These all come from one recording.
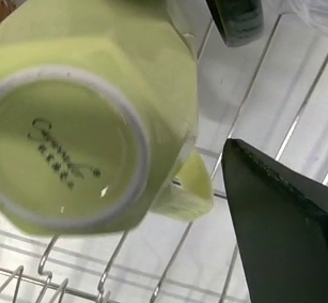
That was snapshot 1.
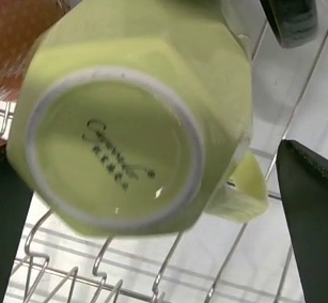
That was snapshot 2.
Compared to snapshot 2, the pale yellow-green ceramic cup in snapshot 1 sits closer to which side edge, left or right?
left
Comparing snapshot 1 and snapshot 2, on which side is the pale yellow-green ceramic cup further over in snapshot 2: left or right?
right
